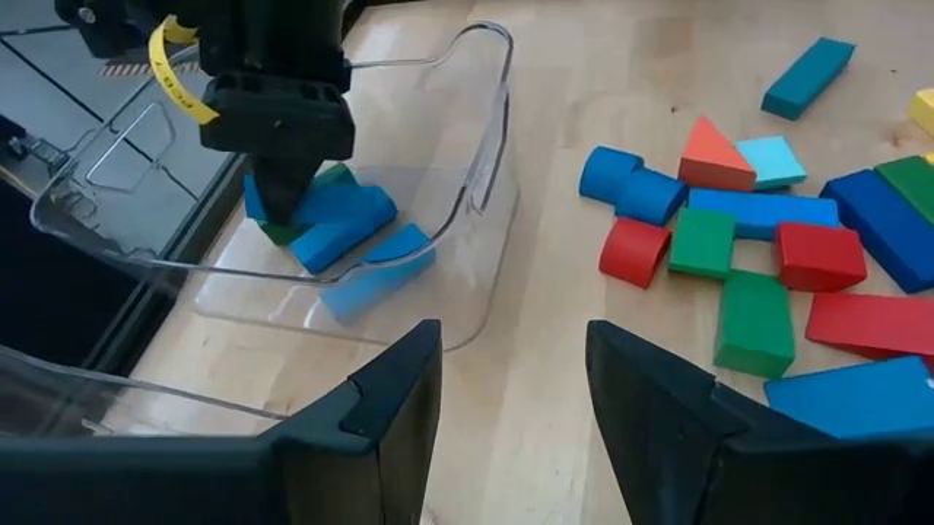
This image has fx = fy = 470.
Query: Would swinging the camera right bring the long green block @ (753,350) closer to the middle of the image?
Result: yes
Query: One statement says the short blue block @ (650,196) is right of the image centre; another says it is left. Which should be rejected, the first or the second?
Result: the second
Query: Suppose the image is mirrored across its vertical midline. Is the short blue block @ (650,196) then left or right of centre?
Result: left
